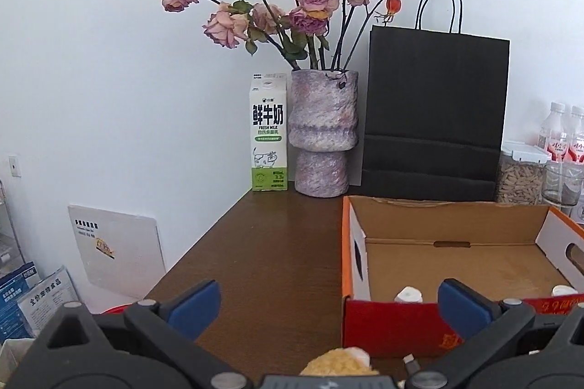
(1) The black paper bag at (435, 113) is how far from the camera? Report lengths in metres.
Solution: 0.572
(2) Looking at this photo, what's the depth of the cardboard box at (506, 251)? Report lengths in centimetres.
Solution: 46.4
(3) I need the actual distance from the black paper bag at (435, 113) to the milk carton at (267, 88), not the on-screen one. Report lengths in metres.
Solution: 0.314
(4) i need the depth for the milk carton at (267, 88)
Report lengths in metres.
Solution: 0.621
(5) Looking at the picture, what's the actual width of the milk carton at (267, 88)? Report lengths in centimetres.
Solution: 6.9
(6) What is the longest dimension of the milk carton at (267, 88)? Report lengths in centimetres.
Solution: 23.2
